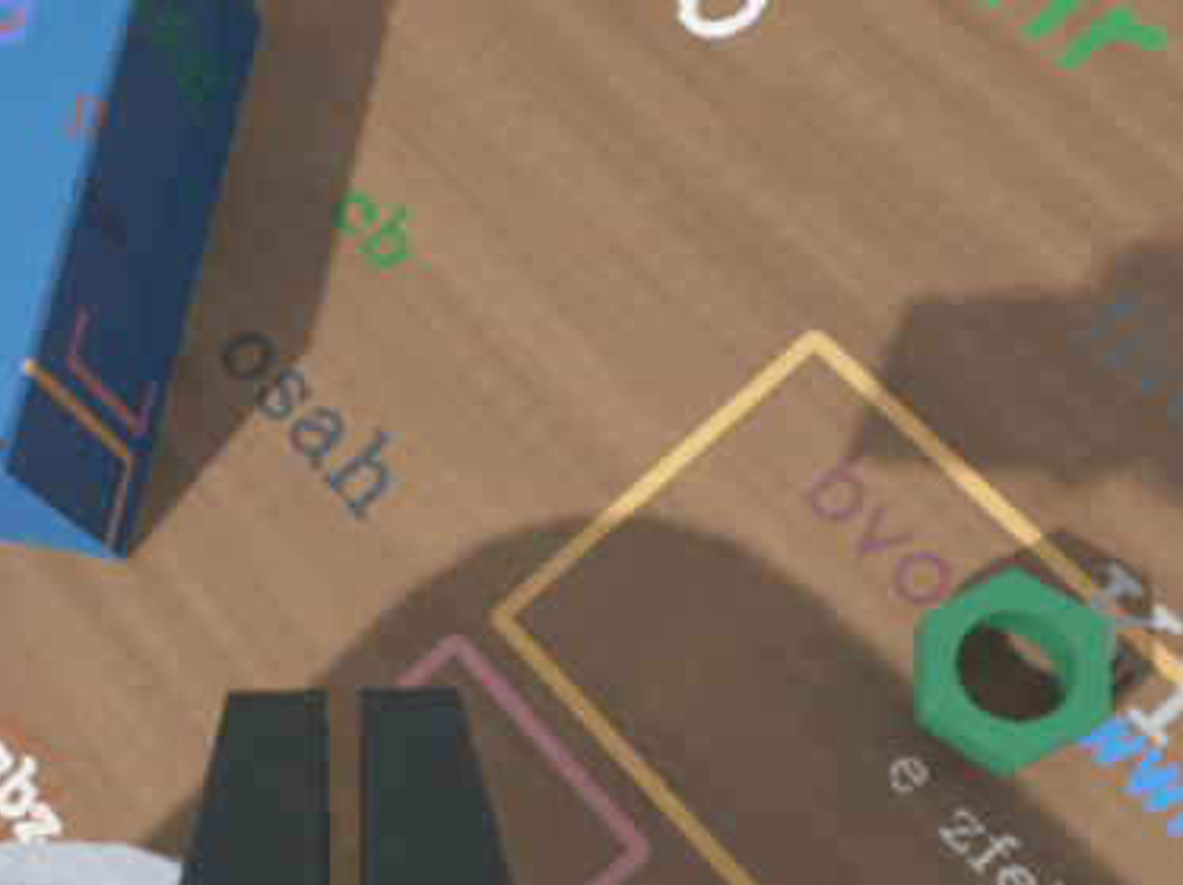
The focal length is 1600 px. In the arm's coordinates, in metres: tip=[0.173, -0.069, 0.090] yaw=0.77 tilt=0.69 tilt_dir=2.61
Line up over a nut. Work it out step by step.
Nut: pixel (1051, 632)
Where the gripper would land, going straight down: (481, 862)
Error right in the image ~ 0.066 m
Error up in the image ~ 0.022 m
Image right, in the arm's axes = (cos(yaw), sin(yaw)) = (cos(0.77), sin(0.77)) = (0.718, 0.696)
Image up, in the arm's axes = (-sin(yaw), cos(yaw)) = (-0.696, 0.718)
Move = error right * image right + error up * image up = 0.066 * (0.718, 0.696) + 0.022 * (-0.696, 0.718) = (0.032, 0.062) m
New position = tip + move = (0.173, -0.069) + (0.032, 0.062) = (0.205, -0.007) m
Length of the move = sqrt(0.032**2 + 0.062**2) = 0.070 m
Already lined up (within 0.02 m)? 0.070 >= 0.02, so no
